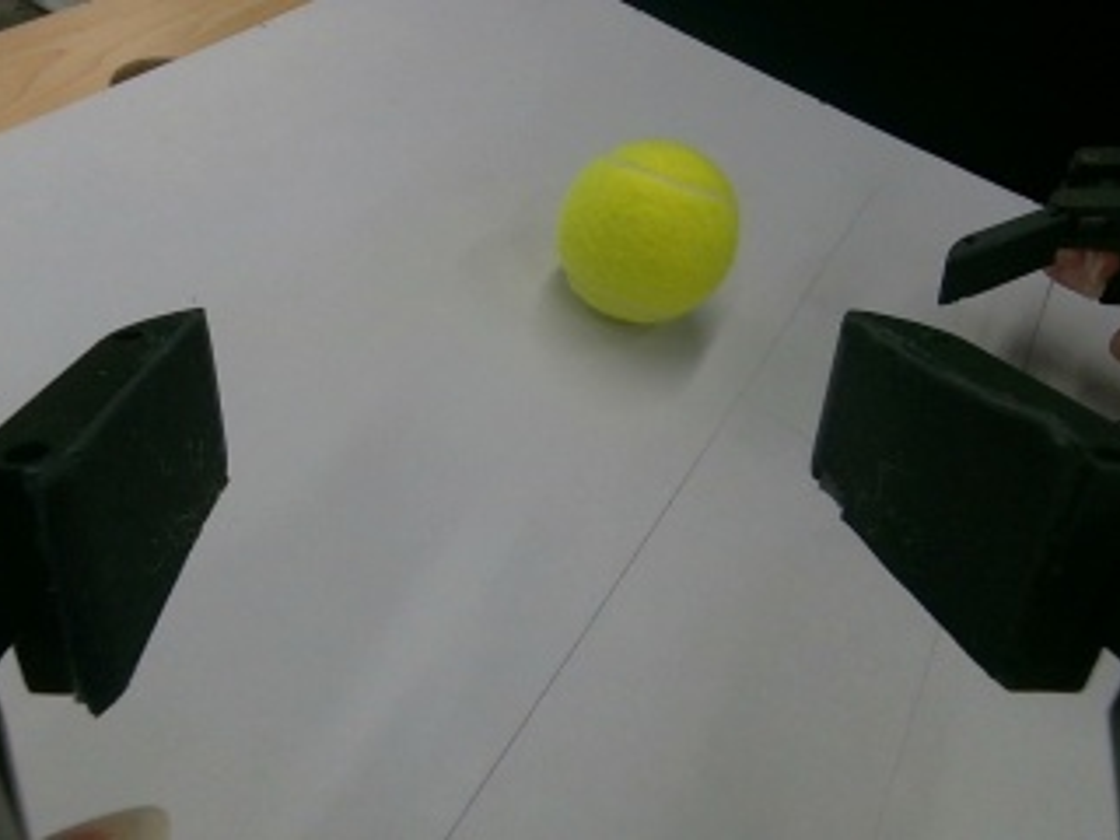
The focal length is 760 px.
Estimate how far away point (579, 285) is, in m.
0.28
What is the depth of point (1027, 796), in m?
0.21
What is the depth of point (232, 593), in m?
0.21
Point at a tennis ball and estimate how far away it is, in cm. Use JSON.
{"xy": [649, 215], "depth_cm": 25.4}
